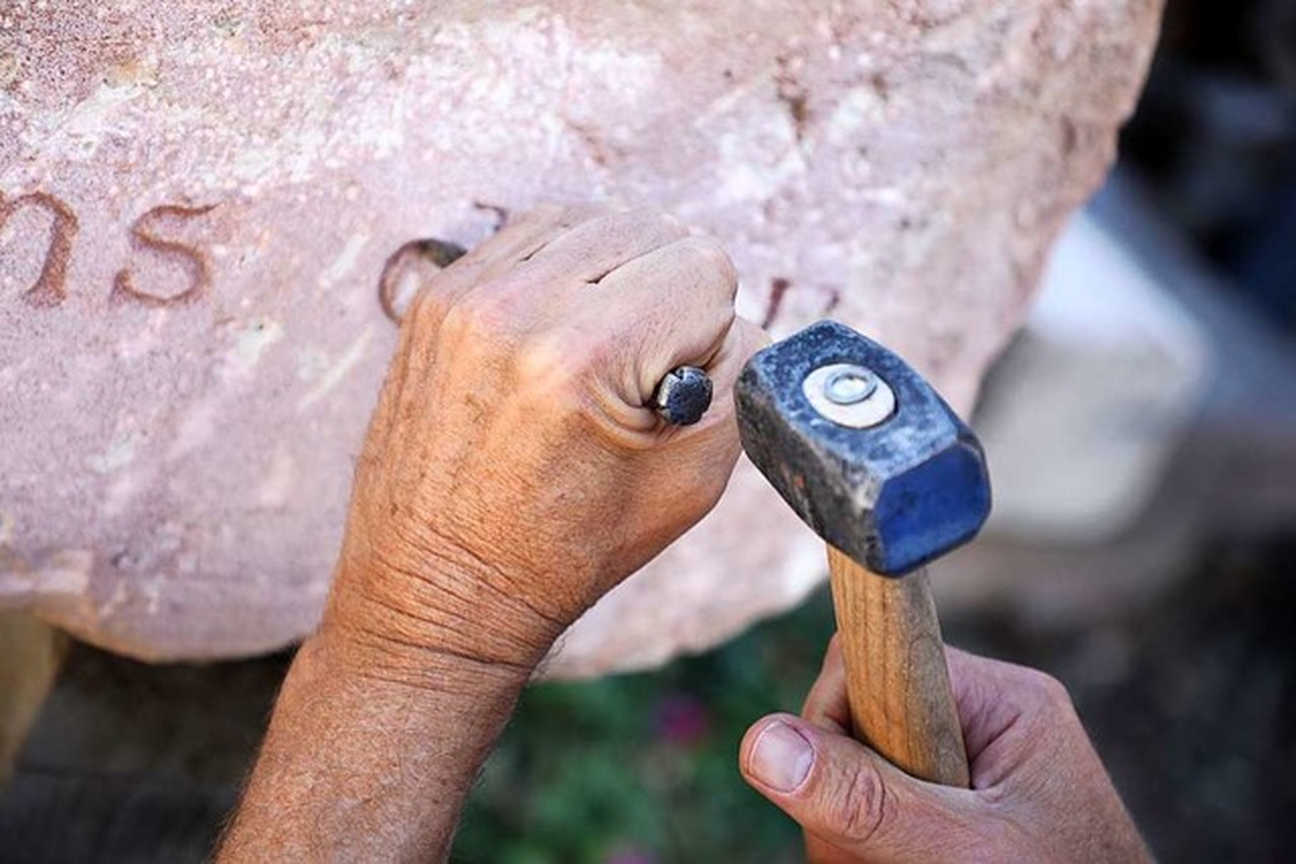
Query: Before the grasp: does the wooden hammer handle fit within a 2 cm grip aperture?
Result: No.
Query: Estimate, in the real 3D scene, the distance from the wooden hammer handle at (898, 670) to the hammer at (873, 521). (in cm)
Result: 9.2
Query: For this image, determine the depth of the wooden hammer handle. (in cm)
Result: 78.0
